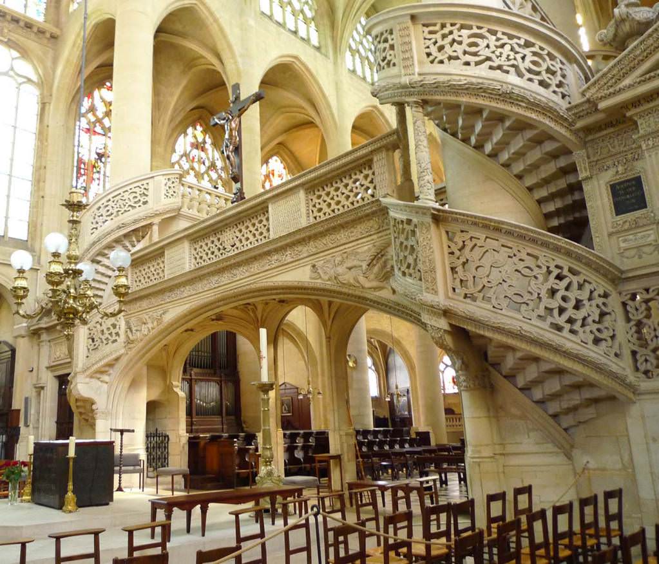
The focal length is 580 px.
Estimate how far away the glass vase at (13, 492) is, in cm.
859.4
